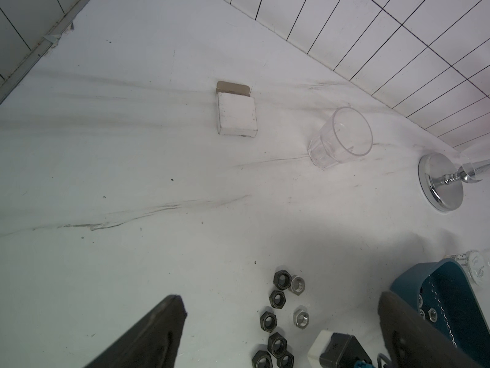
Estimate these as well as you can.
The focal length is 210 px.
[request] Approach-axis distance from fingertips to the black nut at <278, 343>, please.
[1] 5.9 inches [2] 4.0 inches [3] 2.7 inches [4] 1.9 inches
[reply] 2
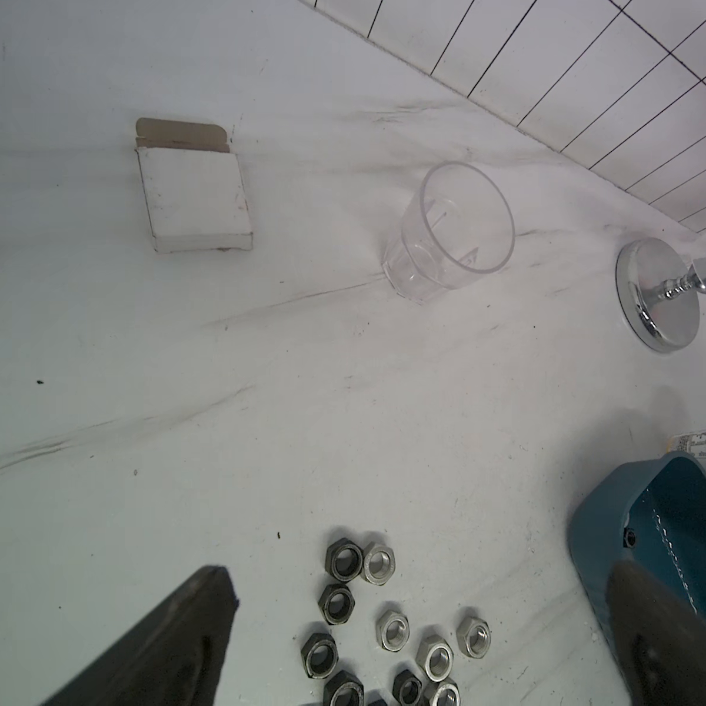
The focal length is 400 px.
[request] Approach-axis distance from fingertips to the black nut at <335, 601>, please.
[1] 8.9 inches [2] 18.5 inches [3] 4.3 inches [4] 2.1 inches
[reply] 3
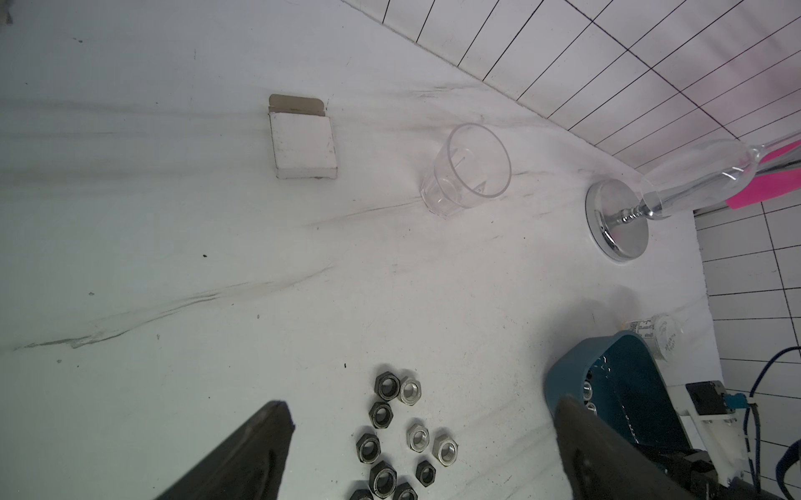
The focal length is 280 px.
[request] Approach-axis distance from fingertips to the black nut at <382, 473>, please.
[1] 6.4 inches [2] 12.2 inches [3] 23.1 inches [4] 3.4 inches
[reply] 4
